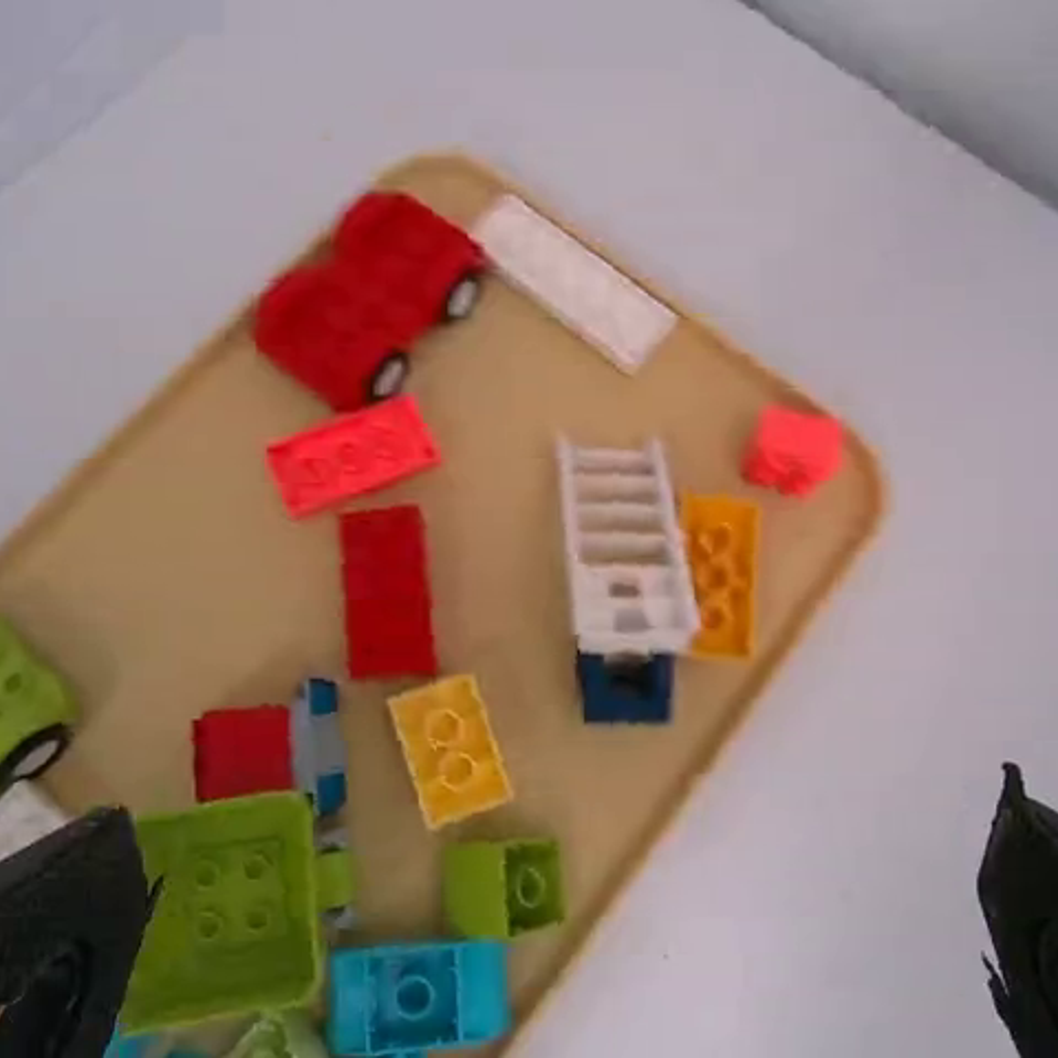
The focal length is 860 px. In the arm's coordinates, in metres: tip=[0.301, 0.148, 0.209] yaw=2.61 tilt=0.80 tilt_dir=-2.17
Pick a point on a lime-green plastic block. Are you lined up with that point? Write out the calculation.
Lime-green plastic block: at (501, 882)
Going straight down, the gripper lands at: (521, 842)
Offset right in the image: about -0.007 m
Offset up in the image: about -0.012 m
Image right, in the arm's axes = (cos(yaw), sin(yaw)) = (cos(2.61), sin(2.61)) = (-0.862, 0.507)
Image up, in the arm's axes = (-sin(yaw), cos(yaw)) = (-0.507, -0.862)
Move = offset right * image right + offset up * image up = -0.007 * (-0.862, 0.507) + (-0.012) * (-0.507, -0.862) = (0.012, 0.007) m
Target = tip + move = (0.301, 0.148) + (0.012, 0.007) = (0.313, 0.155) m
Distance to move = sqrt(0.012^2 + 0.007^2) = 0.014 m
Lined up (within 0.02 m)? 0.014 < 0.02, so yes
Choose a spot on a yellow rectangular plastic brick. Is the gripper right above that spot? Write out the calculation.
Yellow rectangular plastic brick: at (441, 717)
Going straight down, the gripper lands at: (521, 842)
Offset right in the image: about -0.030 m
Offset up in the image: about 0.043 m
Image right, in the arm's axes = (cos(yaw), sin(yaw)) = (cos(2.61), sin(2.61)) = (-0.862, 0.507)
Image up, in the arm's axes = (-sin(yaw), cos(yaw)) = (-0.507, -0.862)
Move = offset right * image right + offset up * image up = -0.030 * (-0.862, 0.507) + 0.043 * (-0.507, -0.862) = (0.004, -0.052) m
Target = tip + move = (0.301, 0.148) + (0.004, -0.052) = (0.305, 0.096) m
Distance to move = sqrt(0.004^2 + (-0.052)^2) = 0.052 m
Lined up (within 0.02 m)? 0.052 >= 0.02, so no
